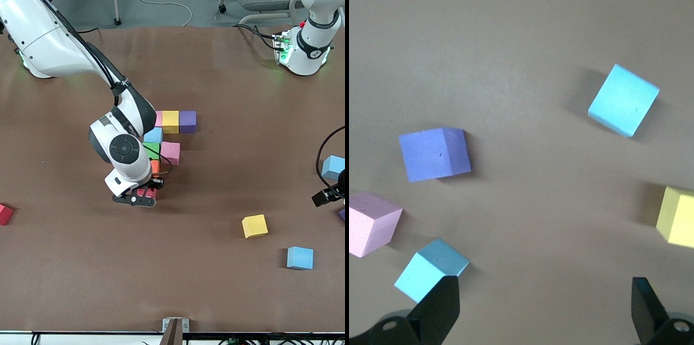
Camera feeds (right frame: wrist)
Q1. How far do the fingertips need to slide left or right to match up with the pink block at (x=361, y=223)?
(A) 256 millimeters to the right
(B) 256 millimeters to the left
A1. B

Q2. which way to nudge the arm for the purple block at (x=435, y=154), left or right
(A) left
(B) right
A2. A

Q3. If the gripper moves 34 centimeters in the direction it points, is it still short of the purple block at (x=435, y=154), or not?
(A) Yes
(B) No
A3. B

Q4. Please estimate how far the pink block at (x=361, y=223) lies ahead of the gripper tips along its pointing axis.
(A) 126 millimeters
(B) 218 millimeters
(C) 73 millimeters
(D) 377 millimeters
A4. B

